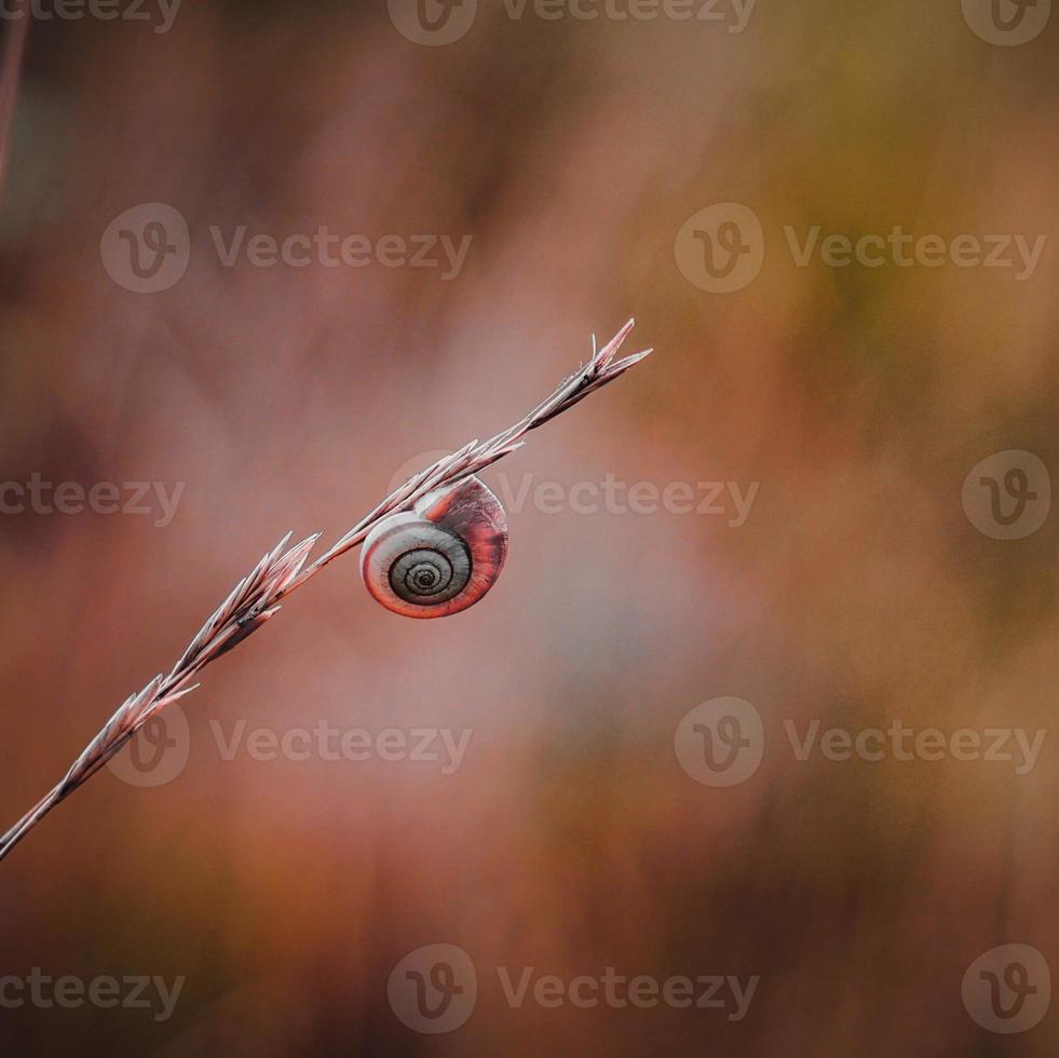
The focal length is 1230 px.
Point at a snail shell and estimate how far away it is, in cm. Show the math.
Location: (437, 552)
Endpoints: (372, 596), (502, 507)
Span in the image = sqrt((502 - 372)**2 + (596 - 507)**2) = 158 px
True span ~ 1.3 cm
Depth = focal length * true span / span in the image = 1230 * 1.3 / 158 = 10.1 cm
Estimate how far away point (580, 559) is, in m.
0.140
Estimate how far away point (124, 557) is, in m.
0.137
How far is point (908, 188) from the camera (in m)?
0.138
